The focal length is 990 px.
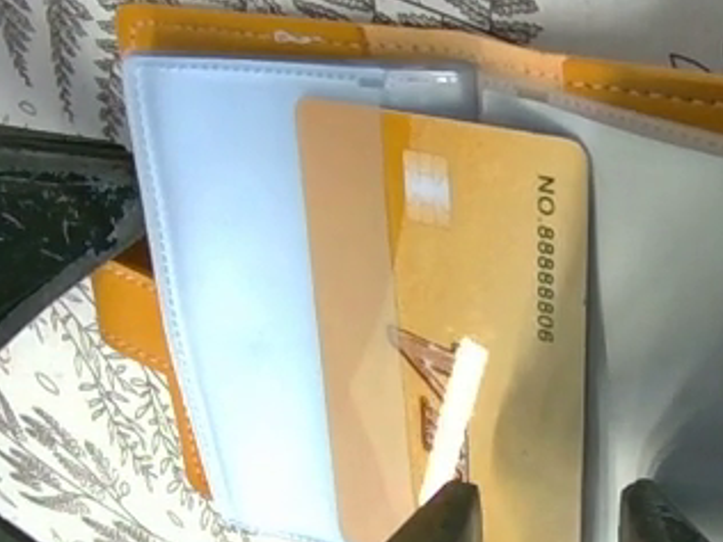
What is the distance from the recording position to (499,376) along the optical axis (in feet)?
0.492

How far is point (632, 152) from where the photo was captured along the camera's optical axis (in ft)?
0.409

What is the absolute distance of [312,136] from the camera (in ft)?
0.529

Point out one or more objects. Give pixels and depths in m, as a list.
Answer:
- tan card marked VIP [490,323]: 0.148 m

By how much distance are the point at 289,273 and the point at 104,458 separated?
10.9 centimetres

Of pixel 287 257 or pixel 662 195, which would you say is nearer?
pixel 662 195

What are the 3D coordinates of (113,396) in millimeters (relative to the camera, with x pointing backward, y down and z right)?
(-247, 30, -57)

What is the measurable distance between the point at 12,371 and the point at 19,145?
0.321ft

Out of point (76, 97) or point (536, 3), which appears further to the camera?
point (76, 97)

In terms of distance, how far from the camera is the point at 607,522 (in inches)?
5.84

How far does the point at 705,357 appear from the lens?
12.7cm

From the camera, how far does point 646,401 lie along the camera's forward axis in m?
0.136

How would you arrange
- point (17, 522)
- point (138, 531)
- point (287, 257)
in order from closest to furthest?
1. point (287, 257)
2. point (138, 531)
3. point (17, 522)

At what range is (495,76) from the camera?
14.5 cm

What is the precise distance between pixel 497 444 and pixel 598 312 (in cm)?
3.0

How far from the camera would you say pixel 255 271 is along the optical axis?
0.180 metres

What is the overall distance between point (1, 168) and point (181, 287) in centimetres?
3.5

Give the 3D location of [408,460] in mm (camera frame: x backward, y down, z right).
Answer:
(-171, 33, 8)
